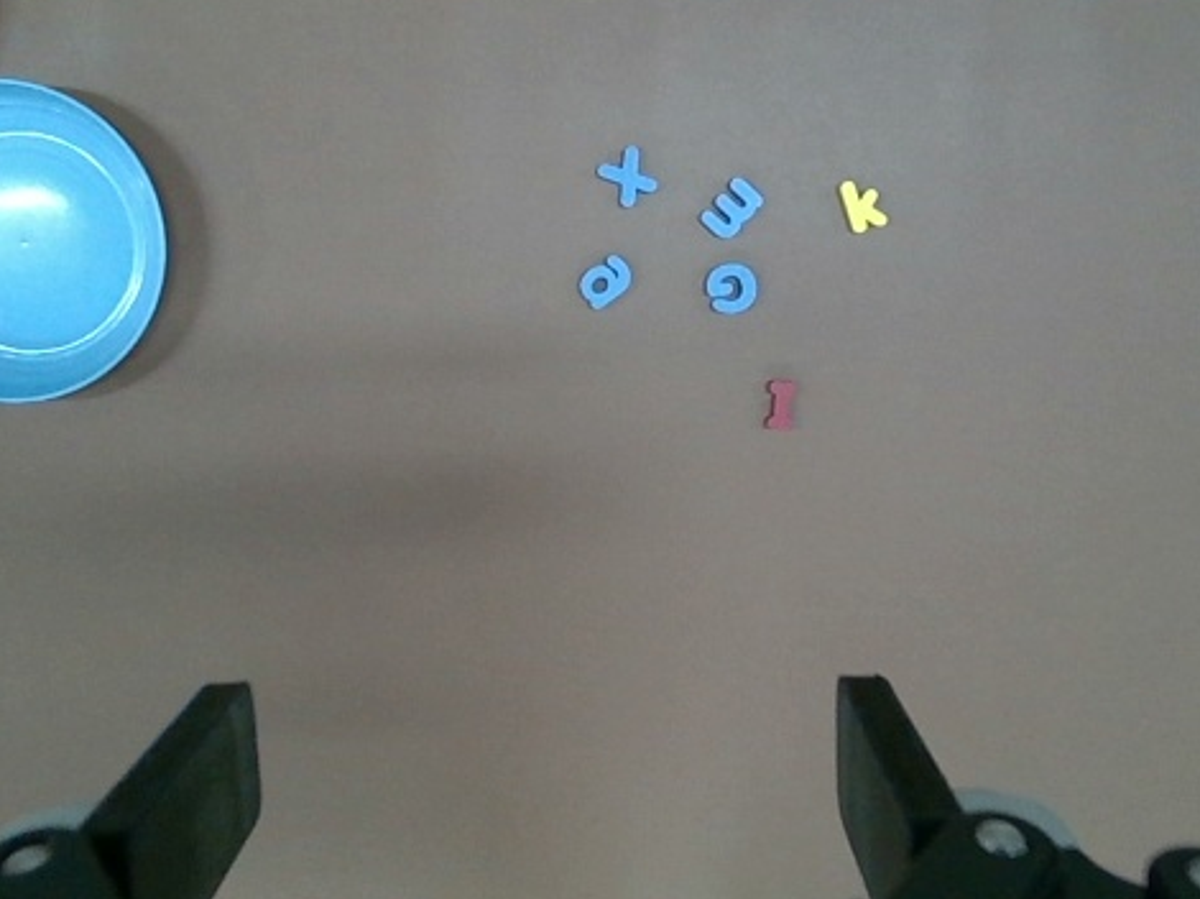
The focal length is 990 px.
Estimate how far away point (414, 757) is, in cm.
66.8
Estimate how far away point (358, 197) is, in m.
0.625
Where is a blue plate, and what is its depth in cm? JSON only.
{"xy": [3, 226], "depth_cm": 61.9}
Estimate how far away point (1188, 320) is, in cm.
63.8
